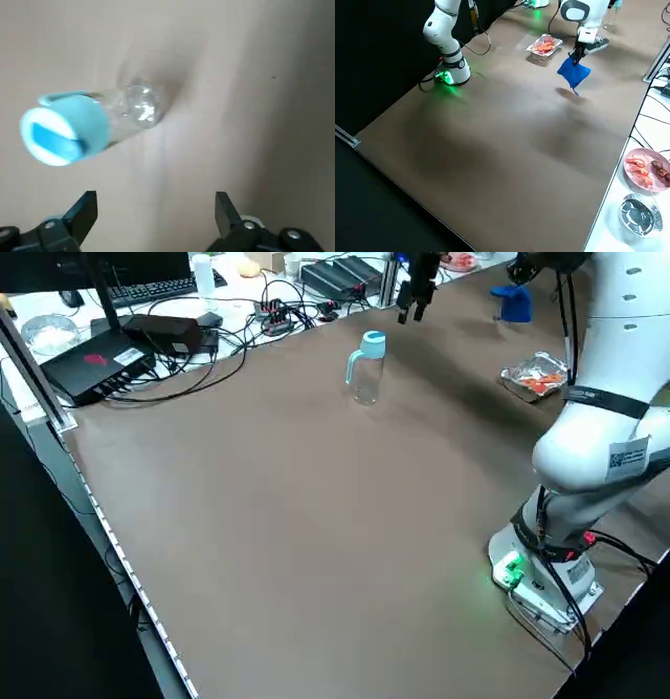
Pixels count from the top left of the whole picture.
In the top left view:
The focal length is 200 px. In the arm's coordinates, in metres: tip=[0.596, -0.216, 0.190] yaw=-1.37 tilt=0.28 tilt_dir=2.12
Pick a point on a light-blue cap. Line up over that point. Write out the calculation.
Light-blue cap: at (60, 128)
Spot straight below the gripper: (195, 134)
Offset right in the picture ≈ -0.090 m
Offset up in the picture ≈ 0.046 m
Picture right, in the arm's axes = (cos(yaw), sin(yaw)) = (cos(-1.37), sin(-1.37)) = (0.199, -0.980)
Picture up, in the arm's axes = (-sin(yaw), cos(yaw)) = (0.980, 0.199)
Move = offset right · picture right + offset up · picture up = -0.090 · (0.199, -0.980) + 0.046 · (0.980, 0.199) = (0.027, 0.097) m
Goal = tip + move = (0.596, -0.216) + (0.027, 0.097) = (0.623, -0.119) m
Length of the move = √(0.027² + 0.097²) = 0.101 m
Lined up already (within 0.02 m)? 0.101 ≥ 0.02, so no
